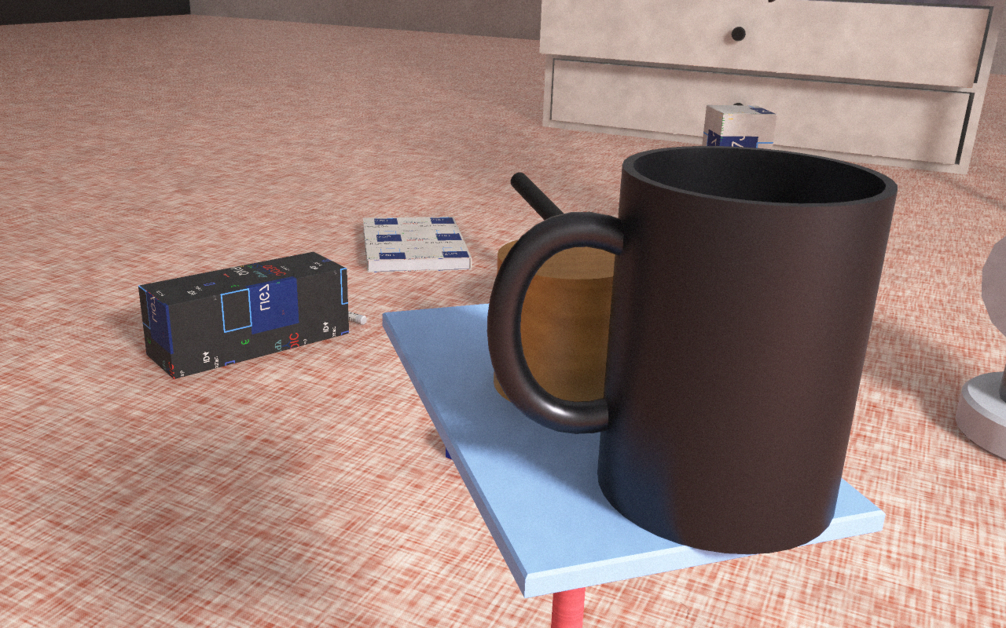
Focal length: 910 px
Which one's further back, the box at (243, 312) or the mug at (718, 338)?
the box
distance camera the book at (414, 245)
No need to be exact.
1206 mm
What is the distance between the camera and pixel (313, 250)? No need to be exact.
1224 mm
